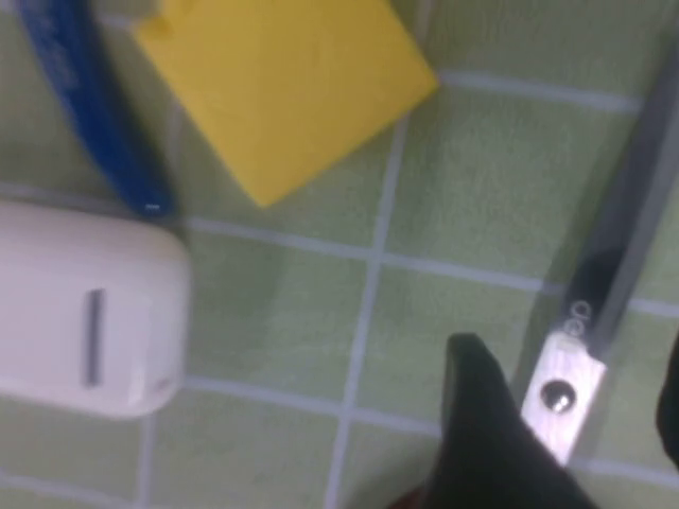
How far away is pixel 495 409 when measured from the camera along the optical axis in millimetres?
89

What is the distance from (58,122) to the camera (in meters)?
0.155

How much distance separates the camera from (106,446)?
17.5cm

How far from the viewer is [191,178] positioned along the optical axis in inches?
5.99

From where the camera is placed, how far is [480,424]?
85 millimetres

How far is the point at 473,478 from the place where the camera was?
7.1 cm

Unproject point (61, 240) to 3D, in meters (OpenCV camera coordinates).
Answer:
(-0.059, -0.005, 0.141)

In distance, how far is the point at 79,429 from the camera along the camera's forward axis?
174mm

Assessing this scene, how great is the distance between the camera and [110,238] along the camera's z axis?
13.9 cm

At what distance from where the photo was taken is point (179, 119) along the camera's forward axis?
150mm

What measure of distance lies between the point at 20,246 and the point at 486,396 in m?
0.101

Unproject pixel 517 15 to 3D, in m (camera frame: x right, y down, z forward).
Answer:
(0.039, -0.052, 0.135)

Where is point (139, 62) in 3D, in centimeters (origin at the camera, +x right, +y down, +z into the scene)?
(-4.4, -4.6, 14.7)
